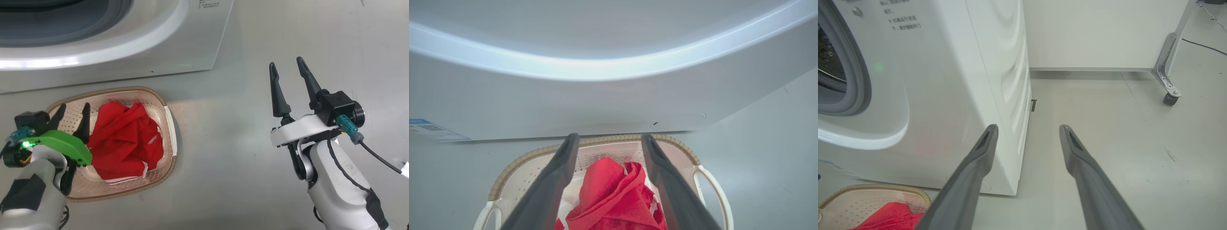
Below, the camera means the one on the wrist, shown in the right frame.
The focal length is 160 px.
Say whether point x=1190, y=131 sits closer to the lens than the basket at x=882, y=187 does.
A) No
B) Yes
A
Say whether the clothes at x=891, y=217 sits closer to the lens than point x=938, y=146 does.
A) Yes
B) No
B
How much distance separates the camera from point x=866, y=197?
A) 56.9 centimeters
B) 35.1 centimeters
B
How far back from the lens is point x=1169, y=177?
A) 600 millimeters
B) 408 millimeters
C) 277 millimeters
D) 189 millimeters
B
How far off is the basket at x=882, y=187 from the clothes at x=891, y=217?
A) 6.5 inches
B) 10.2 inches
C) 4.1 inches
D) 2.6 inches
D
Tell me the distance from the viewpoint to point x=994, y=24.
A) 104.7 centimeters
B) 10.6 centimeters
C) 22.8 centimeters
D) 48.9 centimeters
C
